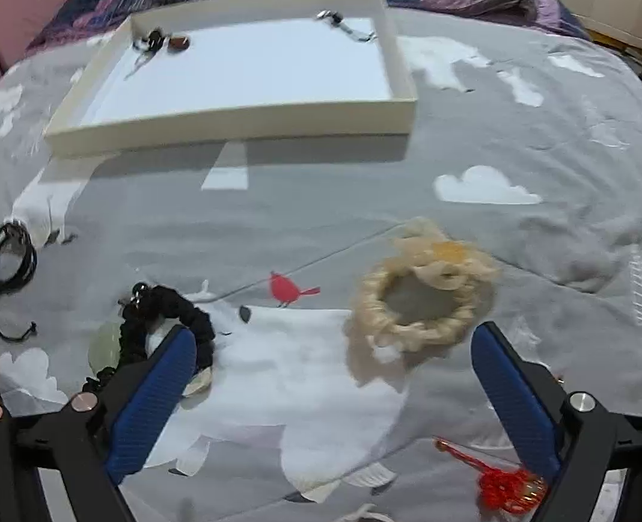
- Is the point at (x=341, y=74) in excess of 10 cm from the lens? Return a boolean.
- true
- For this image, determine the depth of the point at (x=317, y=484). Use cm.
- 16.4 cm from the camera.
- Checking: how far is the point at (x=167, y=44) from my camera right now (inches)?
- The depth is 14.5 in.
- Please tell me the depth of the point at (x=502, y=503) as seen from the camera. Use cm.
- The camera is 14.6 cm from the point at (x=502, y=503).
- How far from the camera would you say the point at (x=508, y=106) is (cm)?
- Depth: 28.4 cm.
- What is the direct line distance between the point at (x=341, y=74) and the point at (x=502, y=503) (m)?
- 0.354 m
